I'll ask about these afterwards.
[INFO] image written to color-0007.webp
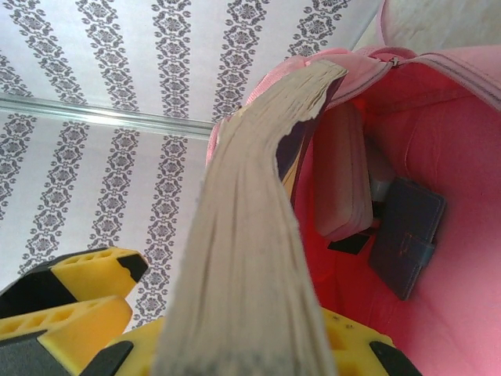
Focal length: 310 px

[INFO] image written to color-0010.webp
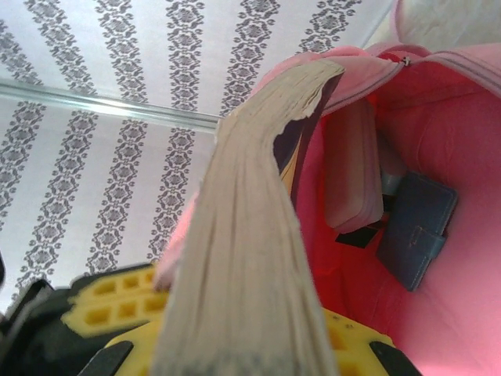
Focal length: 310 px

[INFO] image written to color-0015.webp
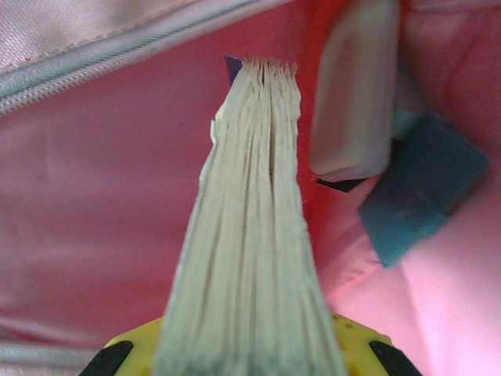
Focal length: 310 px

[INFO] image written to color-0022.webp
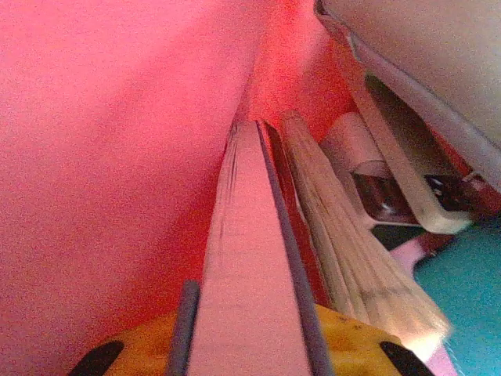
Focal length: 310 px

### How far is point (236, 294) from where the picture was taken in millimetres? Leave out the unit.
61

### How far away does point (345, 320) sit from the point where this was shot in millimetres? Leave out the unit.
72

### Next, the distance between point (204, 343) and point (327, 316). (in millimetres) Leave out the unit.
33

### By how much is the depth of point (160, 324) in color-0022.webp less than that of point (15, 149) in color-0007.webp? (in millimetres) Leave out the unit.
715

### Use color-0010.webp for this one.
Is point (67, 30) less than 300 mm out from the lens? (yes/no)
No.

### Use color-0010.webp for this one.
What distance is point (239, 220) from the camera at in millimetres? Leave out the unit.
68

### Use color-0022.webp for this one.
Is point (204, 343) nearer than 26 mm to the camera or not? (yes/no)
No.

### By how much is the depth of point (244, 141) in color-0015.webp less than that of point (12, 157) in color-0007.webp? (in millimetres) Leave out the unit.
698

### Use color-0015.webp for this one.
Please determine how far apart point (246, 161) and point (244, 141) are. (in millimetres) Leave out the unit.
6

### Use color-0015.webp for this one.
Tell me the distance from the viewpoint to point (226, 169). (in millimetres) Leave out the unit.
77

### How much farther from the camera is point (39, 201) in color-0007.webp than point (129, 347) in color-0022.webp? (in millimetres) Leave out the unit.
697

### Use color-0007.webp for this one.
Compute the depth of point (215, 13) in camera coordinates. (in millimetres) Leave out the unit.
557

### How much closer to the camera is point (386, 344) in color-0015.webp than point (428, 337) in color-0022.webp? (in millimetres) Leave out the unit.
25

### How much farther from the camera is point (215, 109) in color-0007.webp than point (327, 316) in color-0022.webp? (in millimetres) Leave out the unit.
758

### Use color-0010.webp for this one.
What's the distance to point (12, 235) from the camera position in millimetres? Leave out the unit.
714

